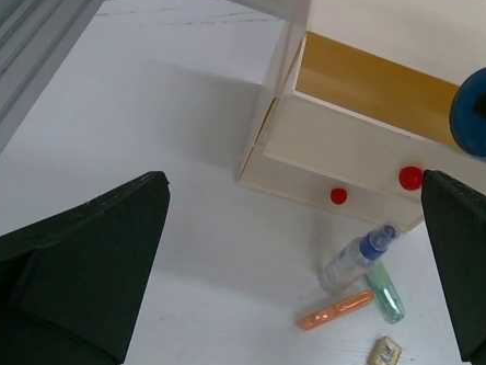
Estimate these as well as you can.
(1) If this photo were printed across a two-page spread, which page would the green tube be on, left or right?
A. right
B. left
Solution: A
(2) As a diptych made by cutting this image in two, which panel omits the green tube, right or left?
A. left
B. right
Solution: A
